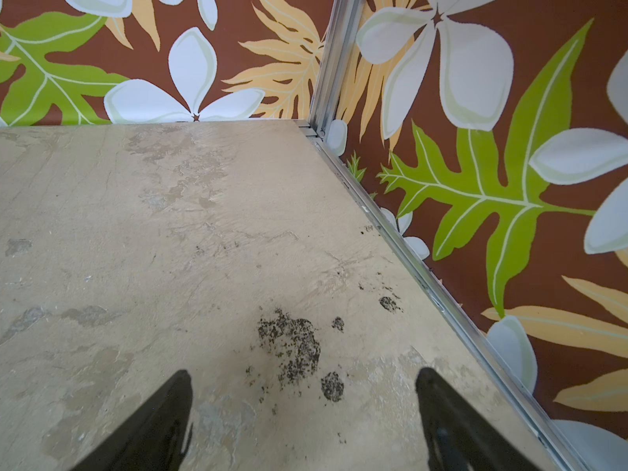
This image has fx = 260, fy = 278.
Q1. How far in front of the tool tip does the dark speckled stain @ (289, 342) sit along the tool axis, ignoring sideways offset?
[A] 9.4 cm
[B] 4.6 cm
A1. [A] 9.4 cm

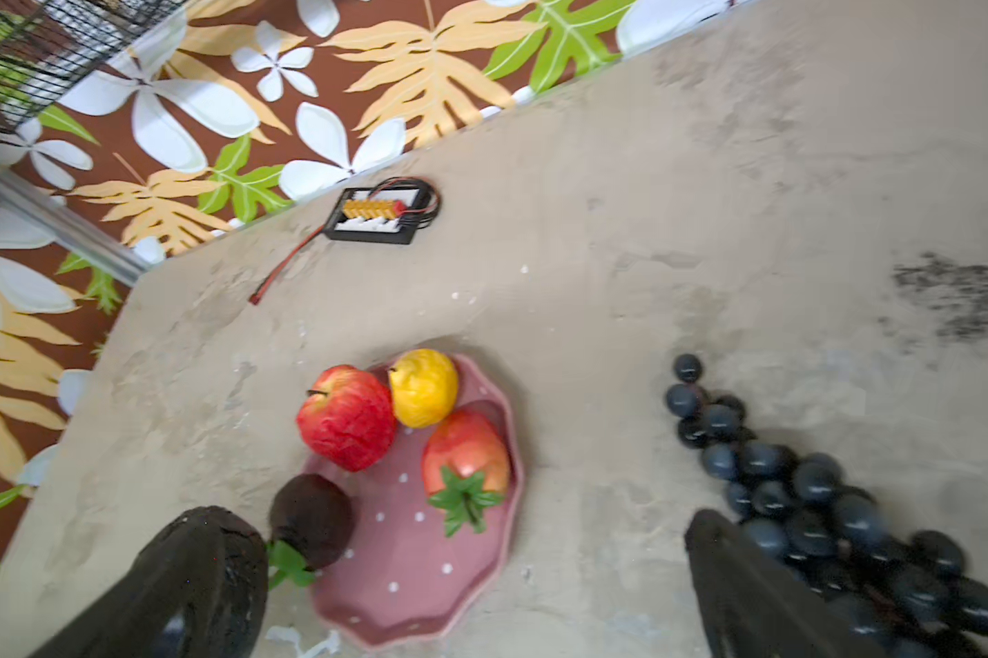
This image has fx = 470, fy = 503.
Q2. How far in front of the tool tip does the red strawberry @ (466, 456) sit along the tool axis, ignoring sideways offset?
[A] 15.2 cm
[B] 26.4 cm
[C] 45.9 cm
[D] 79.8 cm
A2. [A] 15.2 cm

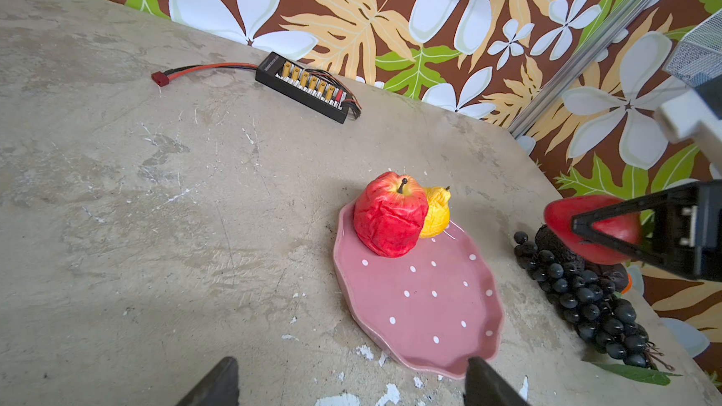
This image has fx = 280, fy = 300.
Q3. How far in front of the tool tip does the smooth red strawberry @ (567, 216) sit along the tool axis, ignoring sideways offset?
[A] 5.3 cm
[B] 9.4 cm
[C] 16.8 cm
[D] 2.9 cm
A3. [C] 16.8 cm

